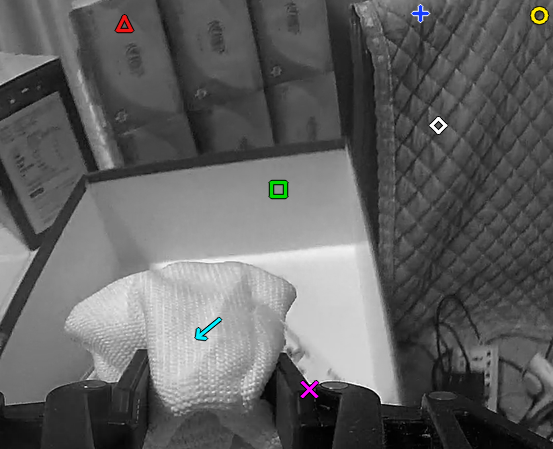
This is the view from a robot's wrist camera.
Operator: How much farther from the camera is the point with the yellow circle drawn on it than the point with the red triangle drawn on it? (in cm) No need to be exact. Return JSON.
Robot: {"estimate_cm": 12}
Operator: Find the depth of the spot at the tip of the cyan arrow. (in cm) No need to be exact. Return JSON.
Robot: {"estimate_cm": 13}
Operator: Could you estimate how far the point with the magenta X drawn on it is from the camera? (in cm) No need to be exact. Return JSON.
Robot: {"estimate_cm": 11}
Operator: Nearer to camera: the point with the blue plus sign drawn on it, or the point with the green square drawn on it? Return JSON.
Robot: {"estimate": "point with the green square drawn on it"}
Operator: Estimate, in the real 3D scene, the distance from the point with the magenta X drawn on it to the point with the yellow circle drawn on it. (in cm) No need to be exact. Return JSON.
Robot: {"estimate_cm": 63}
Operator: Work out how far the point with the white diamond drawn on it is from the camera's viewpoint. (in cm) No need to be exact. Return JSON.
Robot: {"estimate_cm": 60}
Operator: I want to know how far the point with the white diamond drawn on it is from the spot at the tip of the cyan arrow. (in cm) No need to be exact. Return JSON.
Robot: {"estimate_cm": 54}
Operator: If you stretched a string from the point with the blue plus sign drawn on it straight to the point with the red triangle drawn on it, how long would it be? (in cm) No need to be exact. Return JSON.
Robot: {"estimate_cm": 33}
